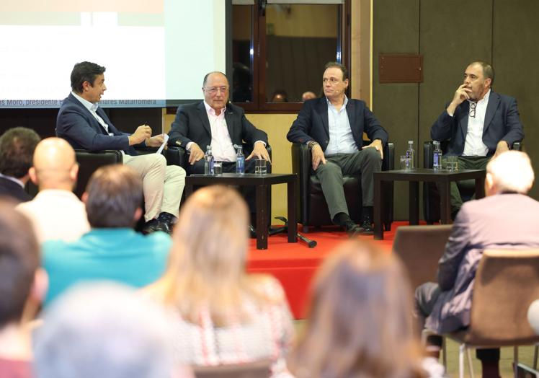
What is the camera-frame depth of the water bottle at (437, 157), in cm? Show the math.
Edges: (436, 141), (436, 169)
Actual span across the view ≈ 19.8 cm
Apparent span = 169 − 141 = 28 px
Focal length ≈ 1330 px
Depth = focal length × actual span ÷ apparent span = 1330 × 19.8 ÷ 28 = 940.5 cm
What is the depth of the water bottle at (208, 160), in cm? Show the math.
Edges: (209, 145), (209, 175)
Actual span across the view ≈ 19.7 cm
Apparent span = 175 − 145 = 30 px
Depth = focal length × actual span ÷ apparent span = 1330 × 19.7 ÷ 30 = 873.4 cm
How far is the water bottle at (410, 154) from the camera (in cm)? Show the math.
Edges: (410, 140), (410, 169)
Actual span across the view ≈ 19.6 cm
Apparent span = 169 − 140 = 29 px
Depth = focal length × actual span ÷ apparent span = 1330 × 19.6 ÷ 29 = 898.9 cm
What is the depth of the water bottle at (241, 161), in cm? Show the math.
Edges: (240, 145), (240, 173)
Actual span across the view ≈ 19.0 cm
Apparent span = 173 − 145 = 28 px
Depth = focal length × actual span ÷ apparent span = 1330 × 19.0 ÷ 28 = 902.5 cm
